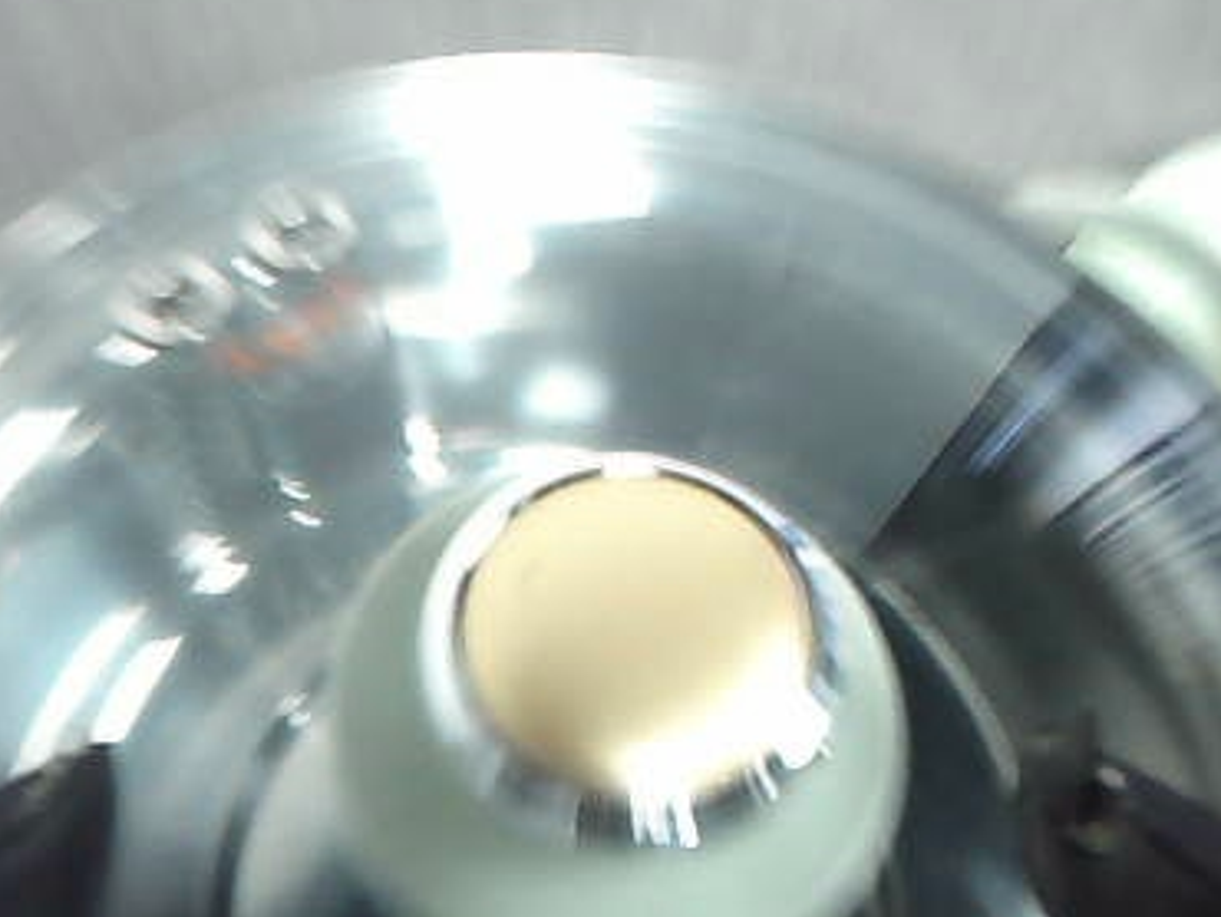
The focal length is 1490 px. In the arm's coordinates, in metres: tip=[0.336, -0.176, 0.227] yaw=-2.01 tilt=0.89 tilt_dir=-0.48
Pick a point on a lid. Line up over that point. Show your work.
Lid: pixel (565, 509)
Going straight down, the gripper lands at: (556, 912)
Gap right in the picture ≈ 0.001 m
Gap up in the picture ≈ 0.039 m
Picture right, in the arm's axes = (cos(yaw), sin(yaw)) = (cos(-2.01), sin(-2.01)) = (-0.425, -0.905)
Picture up, in the arm's axes = (-sin(yaw), cos(yaw)) = (0.905, -0.425)
Move = gap right · picture right + gap up · picture up = 0.001 · (-0.425, -0.905) + 0.039 · (0.905, -0.425) = (0.035, -0.017) m
New position = tip + move = (0.336, -0.176) + (0.035, -0.017) = (0.371, -0.193) m
Length of the move = √(0.035² + (-0.017)²) = 0.039 m
Lined up before the move (within 0.02 m)? 0.039 ≥ 0.02, so no
